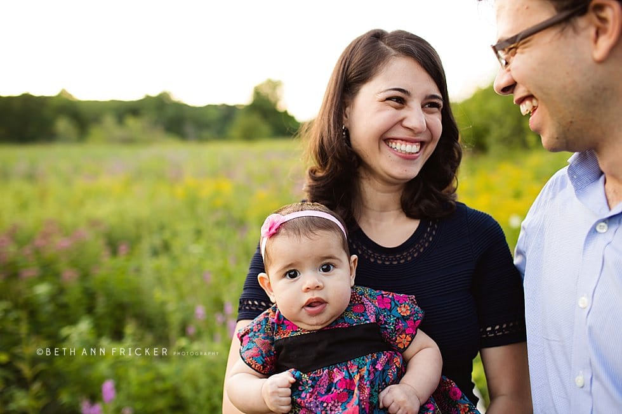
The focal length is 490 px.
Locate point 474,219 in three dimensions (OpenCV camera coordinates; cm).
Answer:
(69, 5, 209)

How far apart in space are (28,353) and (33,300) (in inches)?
44.6

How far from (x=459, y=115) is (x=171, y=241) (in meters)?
3.62

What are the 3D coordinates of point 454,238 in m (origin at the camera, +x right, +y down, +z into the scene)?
(0.60, 0.13, 2.04)

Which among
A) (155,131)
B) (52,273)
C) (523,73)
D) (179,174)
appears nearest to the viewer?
(523,73)

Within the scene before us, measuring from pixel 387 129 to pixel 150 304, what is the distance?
126 inches

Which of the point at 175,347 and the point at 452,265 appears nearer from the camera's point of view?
the point at 452,265

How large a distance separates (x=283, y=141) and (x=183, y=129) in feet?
15.3

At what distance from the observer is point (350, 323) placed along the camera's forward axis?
1712 millimetres

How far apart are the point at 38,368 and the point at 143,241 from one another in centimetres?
236

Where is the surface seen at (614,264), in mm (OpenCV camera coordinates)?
(894, 169, 1449)

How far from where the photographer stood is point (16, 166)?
29.0 feet

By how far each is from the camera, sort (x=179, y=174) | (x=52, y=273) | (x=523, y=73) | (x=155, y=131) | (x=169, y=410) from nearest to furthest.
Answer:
(x=523, y=73)
(x=169, y=410)
(x=52, y=273)
(x=179, y=174)
(x=155, y=131)

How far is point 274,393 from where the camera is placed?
1603mm

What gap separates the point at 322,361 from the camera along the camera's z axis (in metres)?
1.67

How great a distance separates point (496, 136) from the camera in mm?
9227

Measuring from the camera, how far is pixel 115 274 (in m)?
4.71

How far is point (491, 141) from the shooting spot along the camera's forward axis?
9453 mm

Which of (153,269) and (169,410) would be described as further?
(153,269)

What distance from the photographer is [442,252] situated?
2.02m

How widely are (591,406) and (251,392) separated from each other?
107 centimetres

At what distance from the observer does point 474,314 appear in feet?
6.46

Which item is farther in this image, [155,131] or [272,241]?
[155,131]
